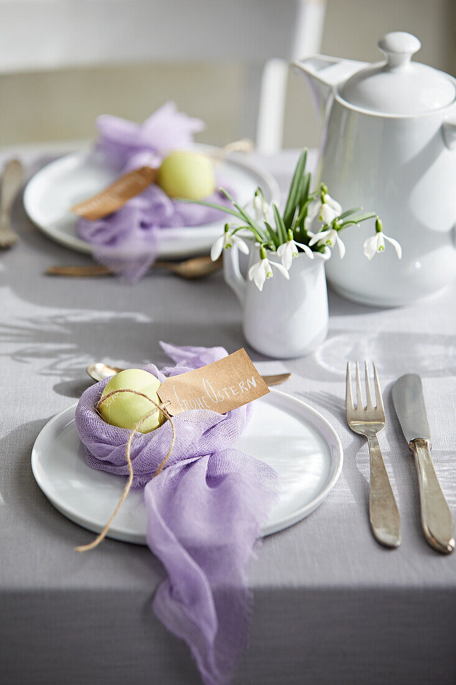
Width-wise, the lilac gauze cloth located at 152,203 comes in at 16cm.
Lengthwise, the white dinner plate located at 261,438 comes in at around 19cm.
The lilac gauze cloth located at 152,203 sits 91cm from the camera.
